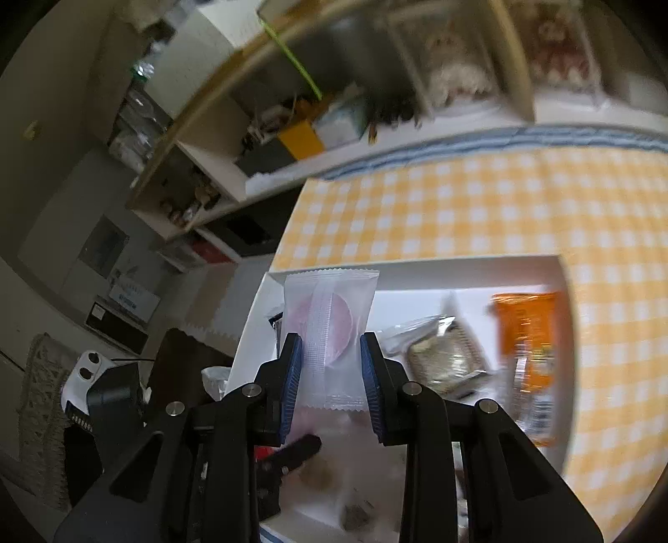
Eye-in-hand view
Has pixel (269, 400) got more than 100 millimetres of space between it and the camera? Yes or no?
No
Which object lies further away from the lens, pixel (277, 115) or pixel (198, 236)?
Pixel (198, 236)
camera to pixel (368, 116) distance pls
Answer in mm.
484 millimetres
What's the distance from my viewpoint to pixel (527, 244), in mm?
202 millimetres
